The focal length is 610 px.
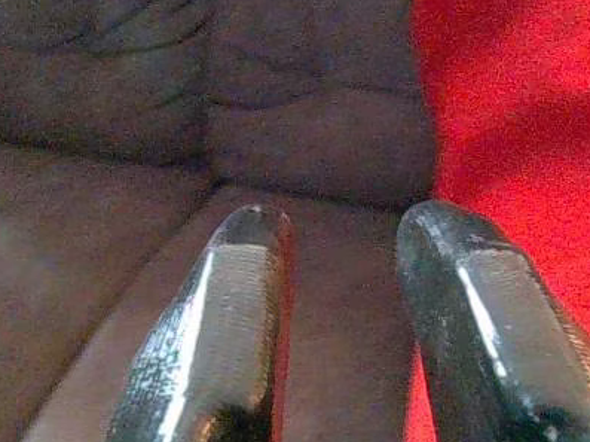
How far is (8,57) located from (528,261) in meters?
0.774

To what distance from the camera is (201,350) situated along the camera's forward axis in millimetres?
61

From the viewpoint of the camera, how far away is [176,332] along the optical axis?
2.54 inches

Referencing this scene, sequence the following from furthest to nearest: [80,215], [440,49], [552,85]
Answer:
[80,215]
[440,49]
[552,85]

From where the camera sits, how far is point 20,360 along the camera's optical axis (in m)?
0.474

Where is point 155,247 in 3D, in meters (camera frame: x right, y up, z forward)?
(-0.135, -0.025, 0.589)

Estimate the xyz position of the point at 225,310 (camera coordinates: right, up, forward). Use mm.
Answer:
(-7, -9, 65)

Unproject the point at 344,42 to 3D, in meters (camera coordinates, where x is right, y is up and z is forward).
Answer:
(0.047, 0.172, 0.571)

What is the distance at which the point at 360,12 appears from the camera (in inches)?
21.90

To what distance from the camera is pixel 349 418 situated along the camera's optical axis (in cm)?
41.2

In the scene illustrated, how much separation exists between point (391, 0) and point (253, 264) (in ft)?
1.709

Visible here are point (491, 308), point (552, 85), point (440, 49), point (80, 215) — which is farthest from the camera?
point (80, 215)

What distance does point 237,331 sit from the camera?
63mm

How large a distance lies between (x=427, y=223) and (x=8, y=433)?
0.438 m

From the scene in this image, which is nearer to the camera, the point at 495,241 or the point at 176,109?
the point at 495,241

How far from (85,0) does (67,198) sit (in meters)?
0.215

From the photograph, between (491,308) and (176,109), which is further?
(176,109)

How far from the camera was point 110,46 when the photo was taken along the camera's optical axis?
65.8cm

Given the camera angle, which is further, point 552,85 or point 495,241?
point 552,85

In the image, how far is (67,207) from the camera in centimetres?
62.9

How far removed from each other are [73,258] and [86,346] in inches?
4.03

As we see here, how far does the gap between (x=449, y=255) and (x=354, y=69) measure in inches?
20.66

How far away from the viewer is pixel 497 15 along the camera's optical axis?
0.484 meters
